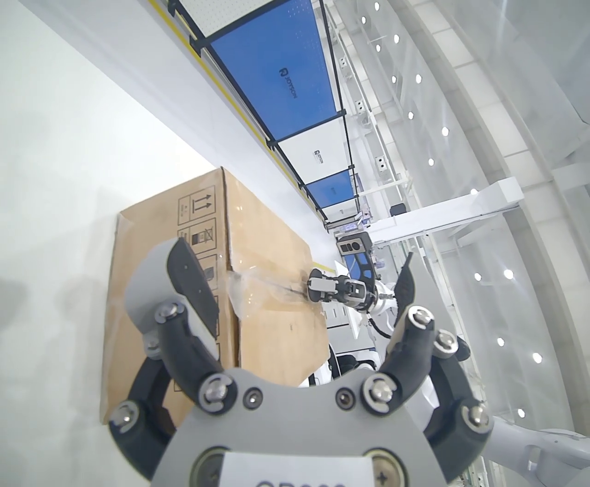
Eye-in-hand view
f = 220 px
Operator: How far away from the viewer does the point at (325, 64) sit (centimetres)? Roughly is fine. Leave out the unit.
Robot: 220
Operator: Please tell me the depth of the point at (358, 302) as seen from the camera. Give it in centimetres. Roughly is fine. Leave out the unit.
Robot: 40
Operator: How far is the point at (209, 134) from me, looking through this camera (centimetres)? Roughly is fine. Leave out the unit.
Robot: 172
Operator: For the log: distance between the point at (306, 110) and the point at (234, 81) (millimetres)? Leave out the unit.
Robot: 912
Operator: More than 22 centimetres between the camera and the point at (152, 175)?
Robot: yes
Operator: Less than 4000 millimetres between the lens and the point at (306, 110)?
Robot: yes
